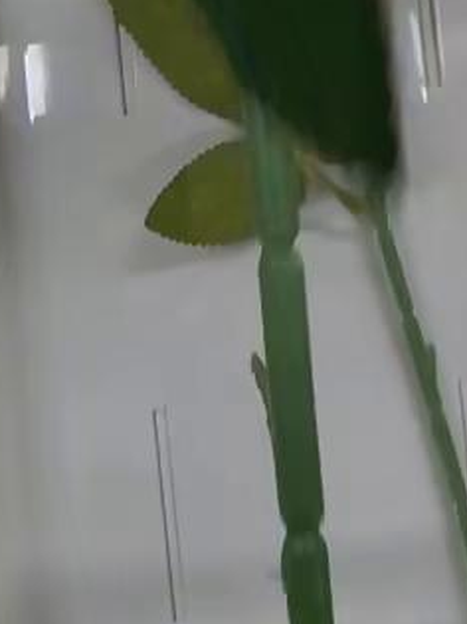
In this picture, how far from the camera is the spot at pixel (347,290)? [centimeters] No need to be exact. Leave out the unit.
27
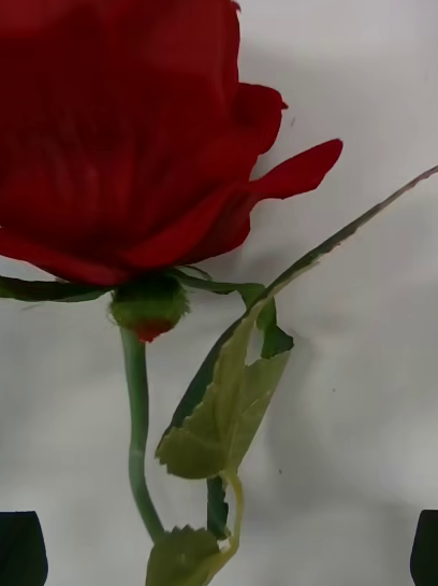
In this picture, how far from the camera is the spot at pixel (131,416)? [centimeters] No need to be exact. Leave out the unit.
14
